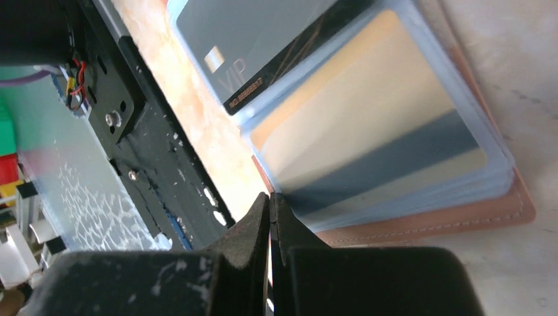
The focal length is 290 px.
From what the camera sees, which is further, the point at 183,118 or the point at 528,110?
the point at 183,118

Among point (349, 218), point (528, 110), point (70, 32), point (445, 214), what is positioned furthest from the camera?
point (70, 32)

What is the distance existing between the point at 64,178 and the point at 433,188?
0.459 m

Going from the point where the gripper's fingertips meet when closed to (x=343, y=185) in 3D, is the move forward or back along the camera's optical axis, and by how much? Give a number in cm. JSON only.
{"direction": "back", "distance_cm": 2.9}

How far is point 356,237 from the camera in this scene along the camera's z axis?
0.423ft

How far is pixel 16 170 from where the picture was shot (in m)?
0.575

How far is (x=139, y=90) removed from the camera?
0.668 ft

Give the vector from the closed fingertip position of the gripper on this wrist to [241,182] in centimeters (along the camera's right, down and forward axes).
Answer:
(-1.8, -0.7, 2.2)

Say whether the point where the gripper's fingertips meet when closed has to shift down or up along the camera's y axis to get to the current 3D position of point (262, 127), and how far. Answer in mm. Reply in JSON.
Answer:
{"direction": "up", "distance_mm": 36}

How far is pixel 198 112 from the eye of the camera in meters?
0.176

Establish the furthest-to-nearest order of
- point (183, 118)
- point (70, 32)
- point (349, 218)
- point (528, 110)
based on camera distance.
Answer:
point (70, 32) → point (183, 118) → point (349, 218) → point (528, 110)

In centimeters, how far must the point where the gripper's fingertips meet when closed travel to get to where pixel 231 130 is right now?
4.6

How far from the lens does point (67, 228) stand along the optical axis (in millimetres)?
480

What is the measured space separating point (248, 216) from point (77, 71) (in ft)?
0.714

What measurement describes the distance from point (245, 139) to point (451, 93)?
9.5 cm

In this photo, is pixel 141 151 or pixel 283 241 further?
pixel 141 151

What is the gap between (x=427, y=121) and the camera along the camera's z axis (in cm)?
9.3

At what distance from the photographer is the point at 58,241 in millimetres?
532

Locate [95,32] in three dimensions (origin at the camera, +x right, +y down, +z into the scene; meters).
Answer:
(-0.133, -0.092, 0.203)

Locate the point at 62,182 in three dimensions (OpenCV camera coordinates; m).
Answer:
(-0.313, 0.032, 0.405)

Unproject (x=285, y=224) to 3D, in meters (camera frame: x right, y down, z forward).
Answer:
(0.002, 0.022, 0.100)

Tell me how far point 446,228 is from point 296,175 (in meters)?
0.063

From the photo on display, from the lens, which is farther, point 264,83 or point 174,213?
point 174,213

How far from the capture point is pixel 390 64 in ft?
0.305

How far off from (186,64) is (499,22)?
0.486 ft

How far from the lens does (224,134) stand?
0.548ft

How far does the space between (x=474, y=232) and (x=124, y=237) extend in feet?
1.078
